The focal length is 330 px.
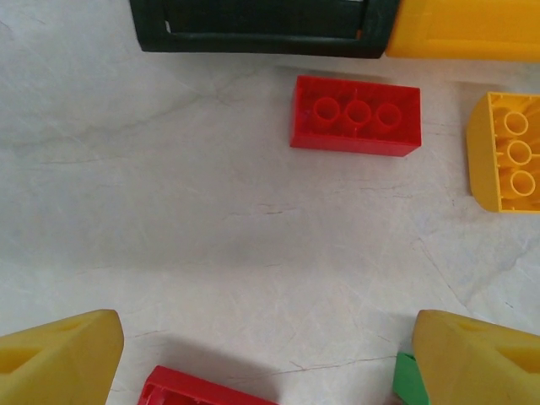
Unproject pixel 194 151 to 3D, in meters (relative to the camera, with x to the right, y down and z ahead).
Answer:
(-0.038, -0.028, 0.178)

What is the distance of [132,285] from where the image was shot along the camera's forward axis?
165 millimetres

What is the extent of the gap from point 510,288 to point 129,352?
0.203 meters

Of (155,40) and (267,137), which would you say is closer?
(155,40)

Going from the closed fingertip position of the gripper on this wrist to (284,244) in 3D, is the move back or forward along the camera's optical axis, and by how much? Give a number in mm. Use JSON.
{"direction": "forward", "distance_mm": 81}

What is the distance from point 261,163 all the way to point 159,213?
2.35 inches

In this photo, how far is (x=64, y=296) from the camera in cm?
16.2

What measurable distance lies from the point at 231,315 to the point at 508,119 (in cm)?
18.0

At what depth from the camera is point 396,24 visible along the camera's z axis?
15.4cm

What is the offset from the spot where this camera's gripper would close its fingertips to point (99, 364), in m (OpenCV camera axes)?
(-0.042, 0.005, -0.011)

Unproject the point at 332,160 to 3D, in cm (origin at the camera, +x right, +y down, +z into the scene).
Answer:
(3.7, -2.4, 18.3)

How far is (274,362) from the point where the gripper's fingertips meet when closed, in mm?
84

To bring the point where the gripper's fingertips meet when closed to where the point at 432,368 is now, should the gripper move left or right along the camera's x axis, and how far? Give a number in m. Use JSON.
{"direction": "right", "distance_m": 0.042}

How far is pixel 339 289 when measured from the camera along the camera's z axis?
0.173 meters

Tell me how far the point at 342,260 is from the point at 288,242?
0.099 feet

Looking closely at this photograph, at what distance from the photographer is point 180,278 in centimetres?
16.7

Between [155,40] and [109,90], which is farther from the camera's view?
[109,90]

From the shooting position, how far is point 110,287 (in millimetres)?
164

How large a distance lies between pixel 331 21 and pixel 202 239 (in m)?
0.123

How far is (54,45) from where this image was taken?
18.1cm

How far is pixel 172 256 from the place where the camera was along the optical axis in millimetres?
169

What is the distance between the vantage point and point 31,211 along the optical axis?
0.547 feet

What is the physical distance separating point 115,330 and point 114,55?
0.156 m

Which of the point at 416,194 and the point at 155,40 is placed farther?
the point at 416,194

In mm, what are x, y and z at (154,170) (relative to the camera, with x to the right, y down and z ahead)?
(-58, -17, 175)
